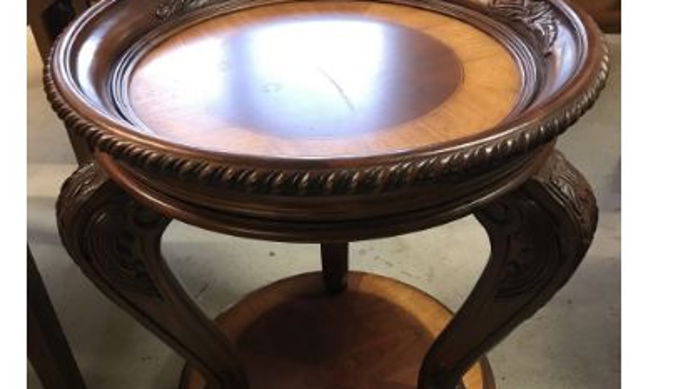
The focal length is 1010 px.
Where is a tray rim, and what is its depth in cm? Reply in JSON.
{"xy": [331, 167], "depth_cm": 115.2}
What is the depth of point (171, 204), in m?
1.288
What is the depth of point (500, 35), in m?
1.515
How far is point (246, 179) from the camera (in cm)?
116.2
